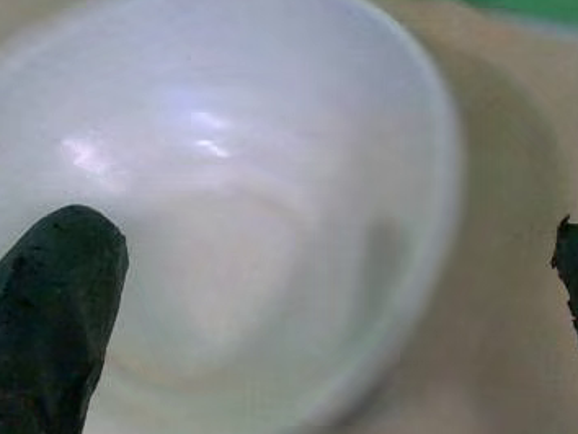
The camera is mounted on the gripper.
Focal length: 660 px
Q1. What depth does the camera see point 188,402 at?
1. 18.7 cm
2. 37.8 cm
A1. 1

Q2. the depth at point 417,429?
1. 16.7 cm
2. 4.2 cm
3. 8.4 cm
4. 2.1 cm
A2. 1

Q3. Give me the depth of point 260,274.
1. 20.5 cm
2. 10.2 cm
A3. 1

Q4. camera to point 22,178 distance pls
1. 42.5 cm
2. 21.4 cm
A4. 2

Q5. What's the distance to point 351,126 from the camera position?
1. 19.3 cm
2. 42.9 cm
3. 28.7 cm
4. 64.1 cm
A5. 1

Q6. Point 77,183 is how far from the camera?
1. 22.1 cm
2. 15.3 cm
A6. 1

